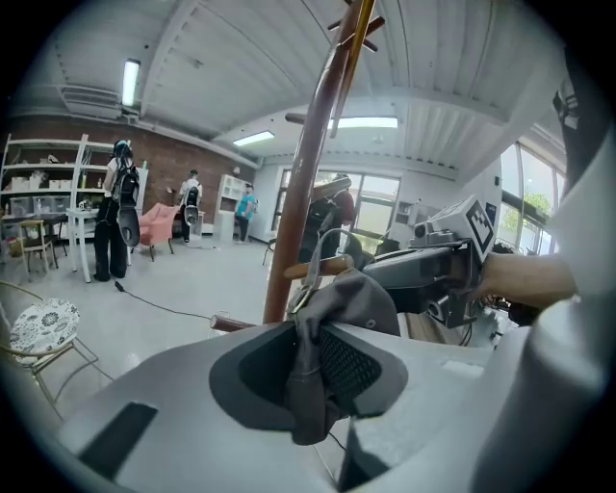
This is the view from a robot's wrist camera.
(1) I'd like the distance from the camera to the spot at (225, 204). Reply in plain English.
Solution: The camera is 4.1 m from the spot at (225, 204).
(2) I want to know how far the spot at (228, 261) is from the camera. Reply in plain English.
Solution: Depth: 2.6 m.
(3) Give me the depth of the spot at (367, 175). Reply in plain English.
Solution: That's 3.4 m.
(4) 0.11 m: is the coat rack @ (307, 164) farther than that from the camera?
Solution: Yes
(5) Tell me the distance from the camera to the spot at (412, 181). Reply in plain English.
Solution: That's 2.7 m.
(6) Does the camera see the spot at (281, 186) at a greater distance than the spot at (379, 198)?
Solution: Yes
